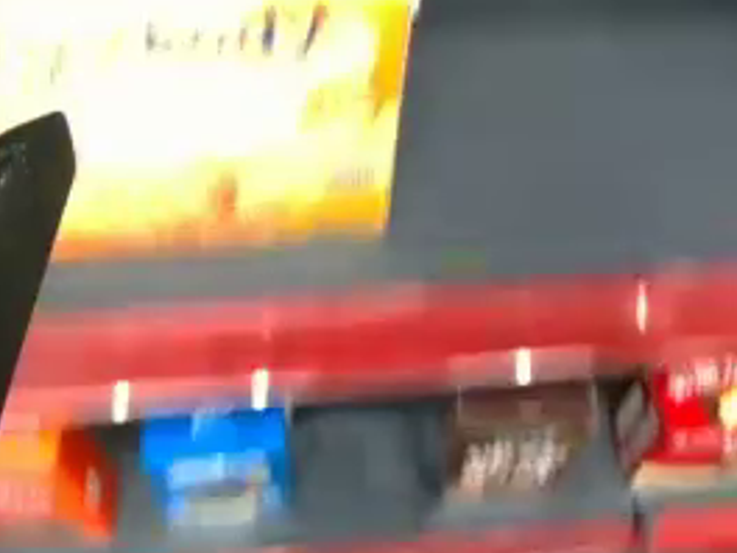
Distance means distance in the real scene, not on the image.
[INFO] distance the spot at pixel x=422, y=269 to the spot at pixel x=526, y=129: 8.6 centimeters
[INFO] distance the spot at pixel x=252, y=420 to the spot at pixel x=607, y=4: 35.3 centimeters
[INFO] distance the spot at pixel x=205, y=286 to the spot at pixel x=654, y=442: 44.7 centimeters
